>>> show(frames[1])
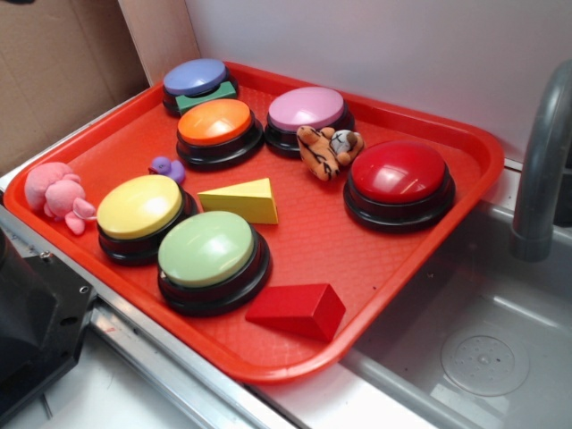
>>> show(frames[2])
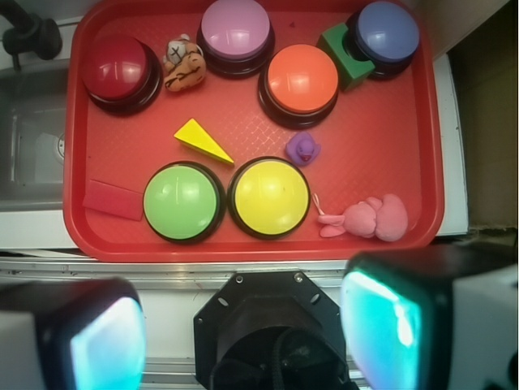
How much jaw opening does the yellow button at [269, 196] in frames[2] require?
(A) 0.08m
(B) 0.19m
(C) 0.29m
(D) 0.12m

A

